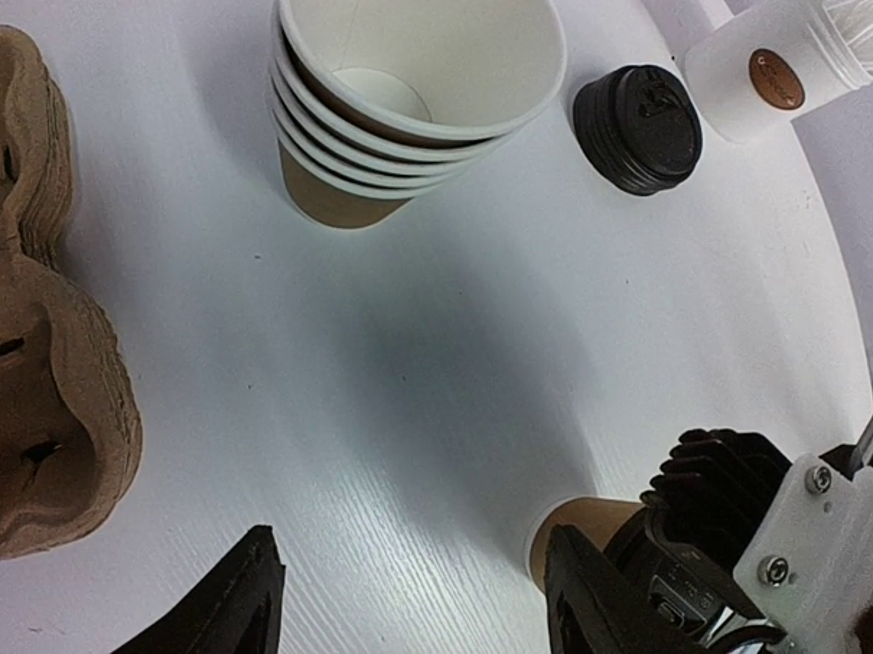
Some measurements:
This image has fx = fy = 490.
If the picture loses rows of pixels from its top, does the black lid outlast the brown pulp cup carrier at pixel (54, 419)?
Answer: no
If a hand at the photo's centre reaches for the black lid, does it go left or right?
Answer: right
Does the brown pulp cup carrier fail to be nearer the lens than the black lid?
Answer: no
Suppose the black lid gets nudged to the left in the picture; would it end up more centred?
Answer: yes
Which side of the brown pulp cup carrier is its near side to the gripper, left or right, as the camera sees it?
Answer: right
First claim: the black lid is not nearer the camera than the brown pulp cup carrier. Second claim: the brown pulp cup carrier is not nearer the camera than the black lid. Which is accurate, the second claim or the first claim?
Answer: the first claim
